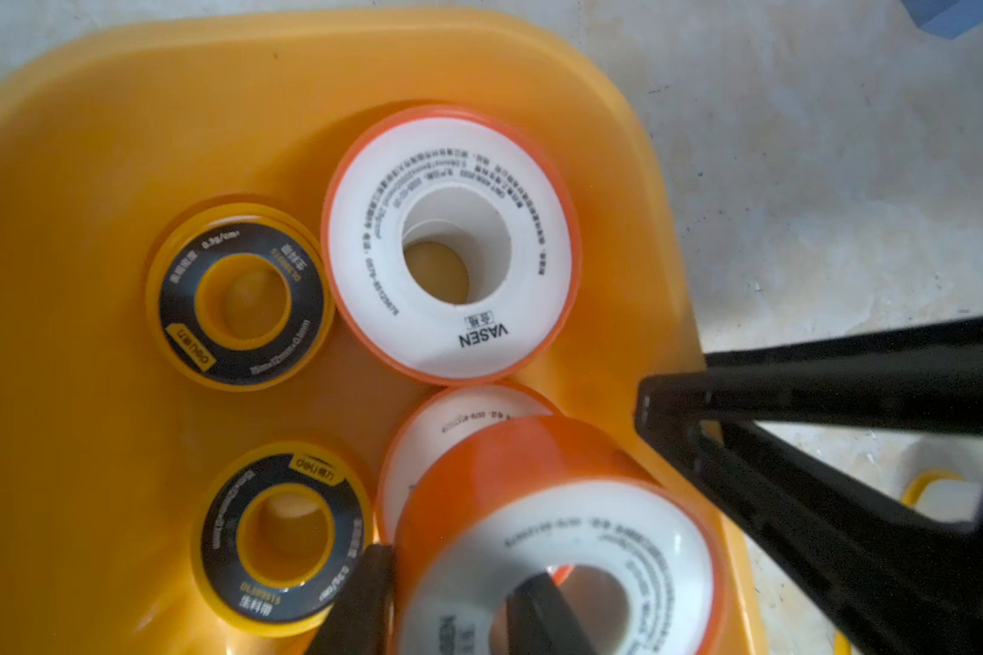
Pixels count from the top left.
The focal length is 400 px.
Query: the sealing tape at <439, 178>, width
Measure in cm. Digits only.
Result: 7
Query: Where along the depth axis is the sealing tape at <439, 178>, counting from the camera? Measure in cm. Digits only.
Result: 11
Query: How far is the yellow spool at <240, 302> from where the picture was taken? Measure in cm. Digits only.
Result: 14
Query: Can you estimate how far the sealing tape at <439, 178> is from the yellow spool at <240, 302>? Measure in cm. Digits only.
Result: 8
